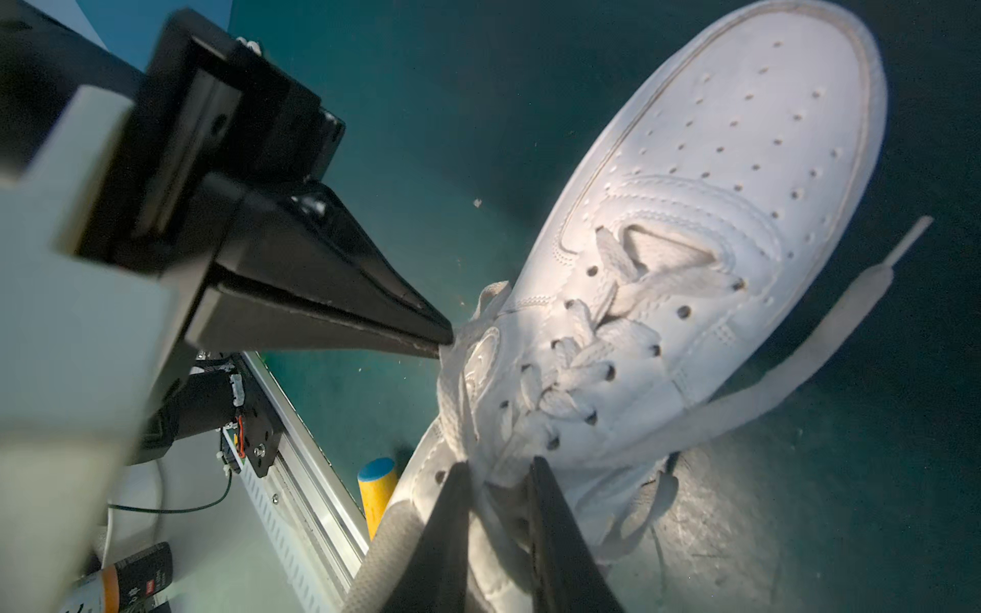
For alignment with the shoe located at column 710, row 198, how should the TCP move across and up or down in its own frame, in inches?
2.5 inches right, 2.5 inches up
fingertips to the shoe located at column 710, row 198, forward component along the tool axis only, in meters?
0.034 meters
